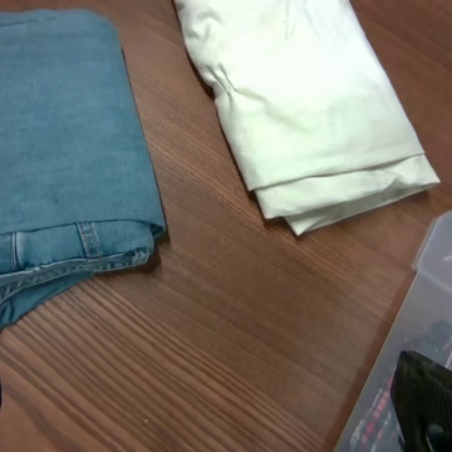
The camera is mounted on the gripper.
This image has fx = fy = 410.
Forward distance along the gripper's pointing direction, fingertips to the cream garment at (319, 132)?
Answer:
about 291 millimetres
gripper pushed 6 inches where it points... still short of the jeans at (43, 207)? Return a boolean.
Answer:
true
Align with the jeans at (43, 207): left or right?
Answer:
left
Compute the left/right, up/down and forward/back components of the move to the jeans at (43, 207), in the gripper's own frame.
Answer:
117 millimetres left, 49 millimetres down, 209 millimetres forward
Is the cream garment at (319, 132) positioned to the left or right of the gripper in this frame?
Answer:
right
